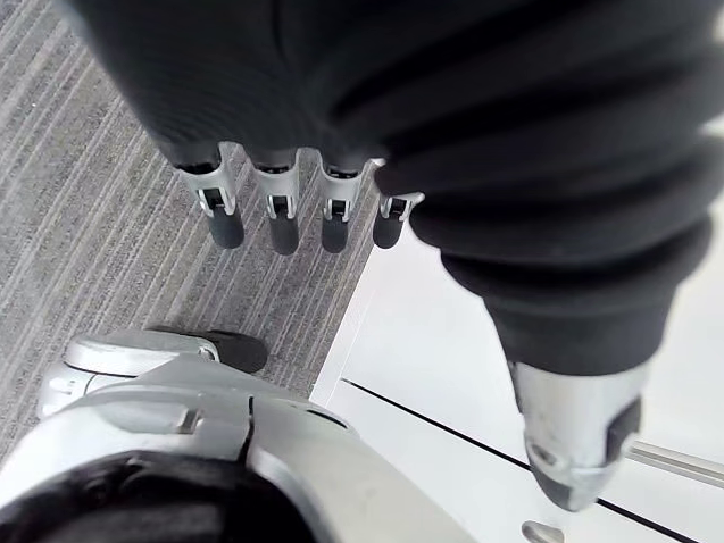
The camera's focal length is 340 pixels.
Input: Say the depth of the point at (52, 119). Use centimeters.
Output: The point at (52, 119) sits about 49.2 cm away.
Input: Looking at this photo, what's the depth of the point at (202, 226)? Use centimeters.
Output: That's 56.6 cm.
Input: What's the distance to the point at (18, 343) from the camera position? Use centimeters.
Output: Roughly 48.1 cm.
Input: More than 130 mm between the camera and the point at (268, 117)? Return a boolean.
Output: false
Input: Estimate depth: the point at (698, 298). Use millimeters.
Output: It's roughly 182 mm from the lens.
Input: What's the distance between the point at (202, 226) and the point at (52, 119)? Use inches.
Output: 9.2 in
